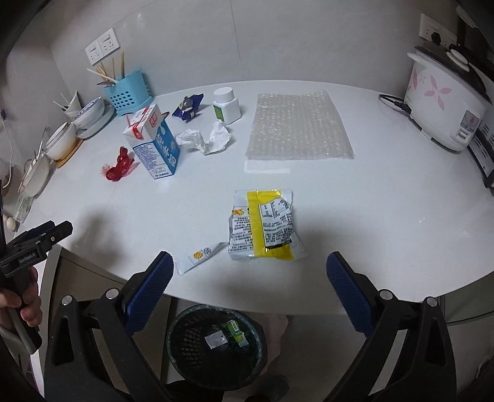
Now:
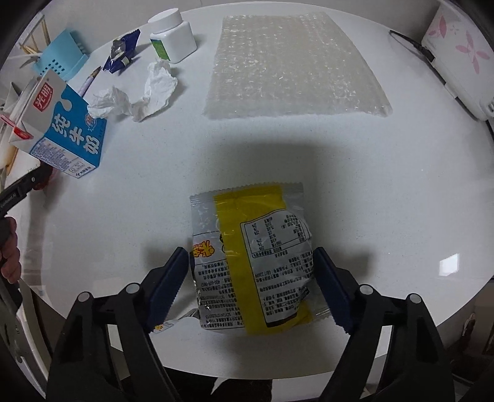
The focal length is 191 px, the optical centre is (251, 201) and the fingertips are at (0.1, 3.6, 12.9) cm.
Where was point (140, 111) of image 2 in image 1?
[207, 149]
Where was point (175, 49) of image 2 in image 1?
[228, 115]
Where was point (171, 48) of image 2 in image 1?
[226, 114]
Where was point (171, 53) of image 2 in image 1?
[226, 117]
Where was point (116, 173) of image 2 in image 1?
[188, 179]
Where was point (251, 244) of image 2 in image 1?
[262, 212]
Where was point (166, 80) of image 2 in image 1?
[225, 134]
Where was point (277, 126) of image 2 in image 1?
[282, 165]
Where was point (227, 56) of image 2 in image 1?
[259, 125]
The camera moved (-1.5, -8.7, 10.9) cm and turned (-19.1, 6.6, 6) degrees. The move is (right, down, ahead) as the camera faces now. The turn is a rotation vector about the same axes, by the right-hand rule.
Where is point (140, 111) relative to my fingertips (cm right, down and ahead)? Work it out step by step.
Match in image 1: (207, 149)
Lens distortion: too large to triangulate
Depth by eye ≈ 14.6 cm
Right of the camera ≈ -10.6 cm
Down from the camera ≈ -8.6 cm
From the fingertips = (right, down, depth) - fingertips = (-10.6, -8.6, 14.6) - (0.1, 3.6, 12.9) = (-10.7, -12.2, 1.7) cm
Would closing now pinch that exact spot? no
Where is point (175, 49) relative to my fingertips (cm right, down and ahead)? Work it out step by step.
Match in image 1: (228, 115)
Lens distortion: too large to triangulate
Depth by eye ≈ 15.5 cm
Right of the camera ≈ -8.9 cm
Down from the camera ≈ -17.5 cm
From the fingertips = (right, down, depth) - fingertips = (-8.9, -17.5, 15.5) - (0.1, 3.6, 12.9) = (-9.0, -21.1, 2.6) cm
Would closing now pinch that exact spot? no
